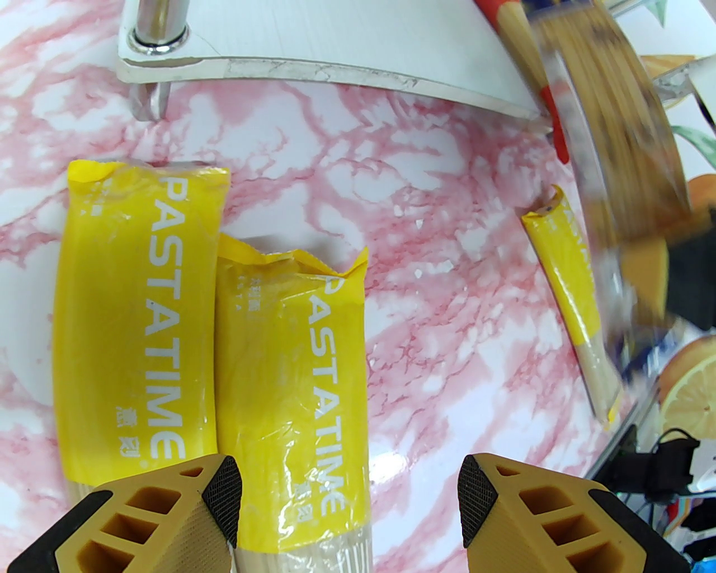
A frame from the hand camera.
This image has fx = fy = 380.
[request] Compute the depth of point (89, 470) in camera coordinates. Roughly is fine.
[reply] Roughly 12 cm.
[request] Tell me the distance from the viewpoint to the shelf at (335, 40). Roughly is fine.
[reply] Roughly 17 cm from the viewpoint.
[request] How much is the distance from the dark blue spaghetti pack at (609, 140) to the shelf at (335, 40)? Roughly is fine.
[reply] Just about 16 cm.
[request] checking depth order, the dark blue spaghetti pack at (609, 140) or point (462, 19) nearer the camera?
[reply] The dark blue spaghetti pack at (609, 140) is the nearer one.
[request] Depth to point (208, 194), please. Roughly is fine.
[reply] Point (208, 194) sits about 17 cm away.
